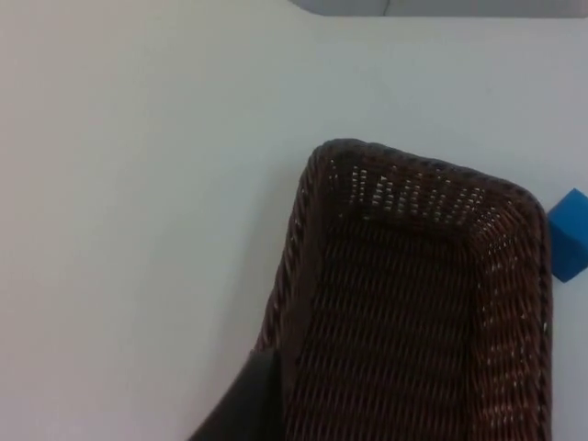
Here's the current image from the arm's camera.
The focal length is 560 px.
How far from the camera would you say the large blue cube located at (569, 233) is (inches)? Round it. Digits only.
18

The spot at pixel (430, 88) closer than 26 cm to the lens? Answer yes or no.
no

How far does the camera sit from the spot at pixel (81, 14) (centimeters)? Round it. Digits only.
55

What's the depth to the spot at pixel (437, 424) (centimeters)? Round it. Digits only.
41

